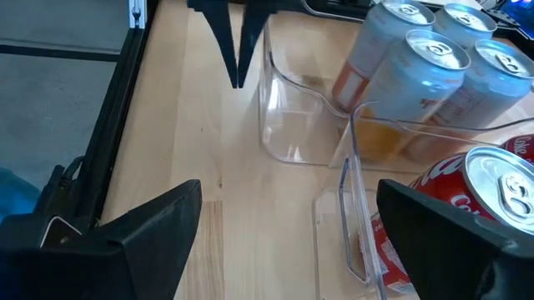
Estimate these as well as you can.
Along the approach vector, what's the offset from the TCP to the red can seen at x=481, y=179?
4.1 cm
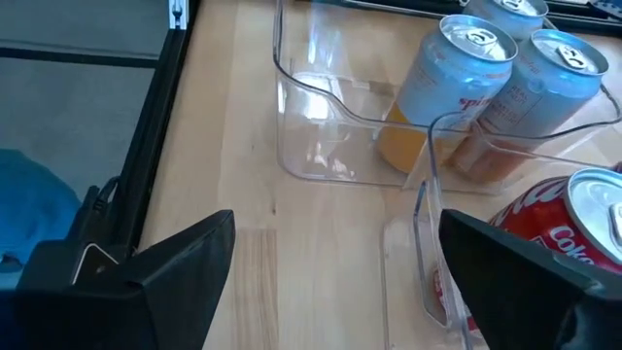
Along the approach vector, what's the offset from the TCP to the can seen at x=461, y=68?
12.5 cm
